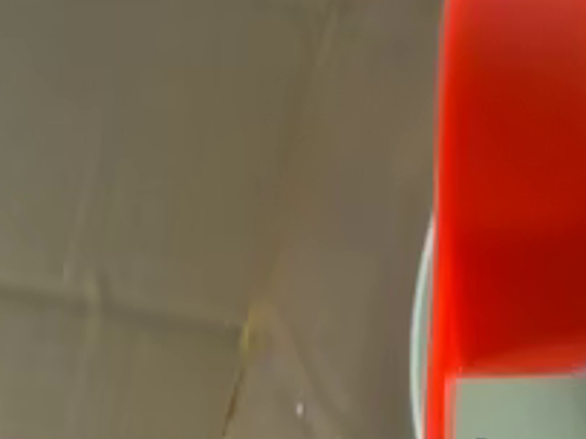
What's the distance to the spot at [428, 137] from the camera position?
1) 14.5 in
2) 27.0 in
3) 7.8 in
4) 50.0 in
-> 2
Which of the two, the spot at [578, 41] or the spot at [284, 85], is further from the camera?
1) the spot at [284, 85]
2) the spot at [578, 41]
-> 1
What's the camera depth reading for the spot at [220, 218]?
1) 20.7 in
2) 42.7 in
3) 10.0 in
4) 4.8 in
-> 2
From this vantage point, how far off is the spot at [359, 348]?
1) 13.5 in
2) 29.1 in
3) 2.9 in
4) 6.3 in
-> 2
Say the depth of the spot at [370, 53].
1) 166.7 in
2) 75.9 in
3) 34.6 in
-> 3
how far away is the spot at [428, 137] from the spot at [578, 41]
1) 11.0 in
2) 23.3 in
-> 2
